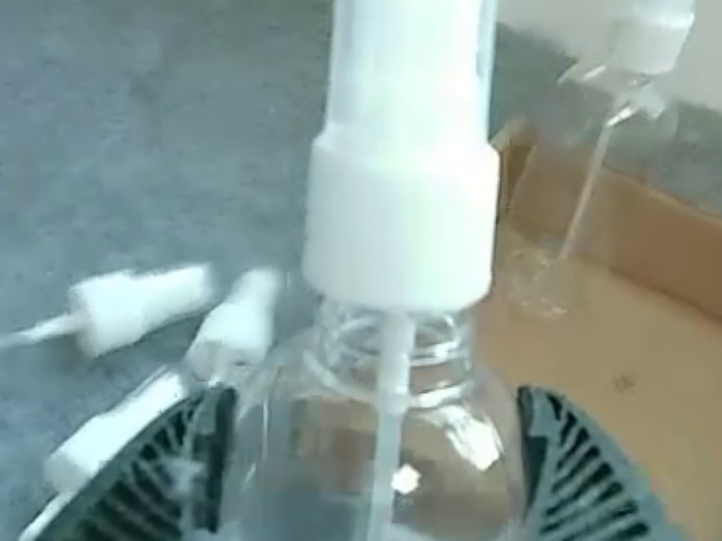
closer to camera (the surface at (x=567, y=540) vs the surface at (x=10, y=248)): The surface at (x=567, y=540)
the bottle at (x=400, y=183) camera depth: 8.9 cm
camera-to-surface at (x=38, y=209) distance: 33.4 cm
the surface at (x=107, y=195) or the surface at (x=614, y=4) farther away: The surface at (x=614, y=4)
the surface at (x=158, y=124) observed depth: 38.6 cm
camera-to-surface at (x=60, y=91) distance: 39.1 cm
